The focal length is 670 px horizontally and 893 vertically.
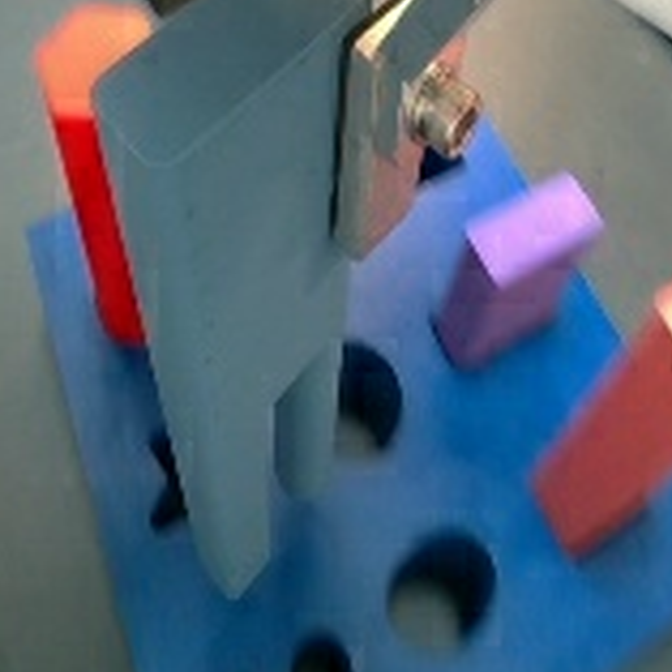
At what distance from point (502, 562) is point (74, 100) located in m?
0.196

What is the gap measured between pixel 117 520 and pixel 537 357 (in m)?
0.183

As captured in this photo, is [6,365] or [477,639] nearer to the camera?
[477,639]

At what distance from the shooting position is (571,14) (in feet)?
1.534

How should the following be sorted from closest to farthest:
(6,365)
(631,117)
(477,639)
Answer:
(477,639)
(6,365)
(631,117)

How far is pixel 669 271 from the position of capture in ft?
1.285

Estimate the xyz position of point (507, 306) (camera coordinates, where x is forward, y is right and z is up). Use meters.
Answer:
(0.268, 0.066, 0.009)

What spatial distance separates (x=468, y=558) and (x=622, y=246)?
0.634ft

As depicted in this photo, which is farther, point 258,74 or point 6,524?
point 6,524

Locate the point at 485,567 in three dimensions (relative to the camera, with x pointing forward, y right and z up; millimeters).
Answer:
(268, 58, -67)

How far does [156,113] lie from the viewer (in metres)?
0.107

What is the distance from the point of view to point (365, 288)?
0.302 m

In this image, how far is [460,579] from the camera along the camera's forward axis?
29.3 cm

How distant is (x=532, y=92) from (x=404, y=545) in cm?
26.7

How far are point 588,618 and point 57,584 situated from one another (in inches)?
8.51

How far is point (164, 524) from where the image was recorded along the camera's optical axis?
26.0 cm

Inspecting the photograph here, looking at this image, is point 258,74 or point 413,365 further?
point 413,365

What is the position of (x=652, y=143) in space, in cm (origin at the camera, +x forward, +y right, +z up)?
(42.9, 19.6, 9.0)

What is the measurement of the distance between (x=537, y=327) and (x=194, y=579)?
16.9 centimetres

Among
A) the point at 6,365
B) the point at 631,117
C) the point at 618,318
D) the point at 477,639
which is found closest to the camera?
the point at 477,639

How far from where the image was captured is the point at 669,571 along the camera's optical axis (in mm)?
270

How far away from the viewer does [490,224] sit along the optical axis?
10.20 inches

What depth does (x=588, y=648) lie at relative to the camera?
25.4 cm
